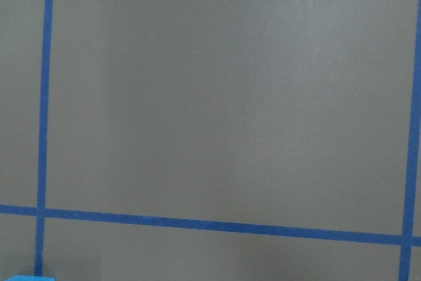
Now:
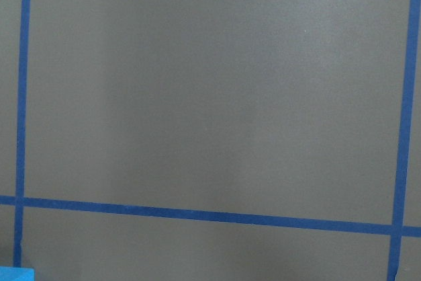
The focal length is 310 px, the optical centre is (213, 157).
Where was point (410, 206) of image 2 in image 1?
[419, 217]
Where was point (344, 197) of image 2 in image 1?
[355, 208]
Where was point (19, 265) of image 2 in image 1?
[41, 275]
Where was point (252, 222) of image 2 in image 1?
[266, 232]
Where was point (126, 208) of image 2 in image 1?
[144, 219]
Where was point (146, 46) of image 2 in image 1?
[162, 64]
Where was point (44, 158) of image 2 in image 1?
[65, 171]
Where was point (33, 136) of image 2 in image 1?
[54, 150]
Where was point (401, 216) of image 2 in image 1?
[410, 227]
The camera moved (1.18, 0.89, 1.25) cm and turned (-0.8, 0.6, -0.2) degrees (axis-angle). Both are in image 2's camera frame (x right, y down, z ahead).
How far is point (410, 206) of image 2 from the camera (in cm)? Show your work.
In image 1: (419, 217)
Lens distortion: small
Corrected for the turn = (419, 217) rotated by (0.8, -0.6, 0.2) degrees = (414, 213)
Shift in y = 213 - 206 = 7 px, too small to triangulate
Depth by eye ≈ 30.0 cm
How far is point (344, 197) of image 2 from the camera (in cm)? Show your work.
In image 1: (355, 208)
Lens distortion: small
Corrected for the turn = (355, 208) rotated by (0.8, -0.6, 0.2) degrees = (351, 204)
Shift in x = 351 - 344 = 7 px, too small to triangulate
Depth by eye ≈ 30.6 cm
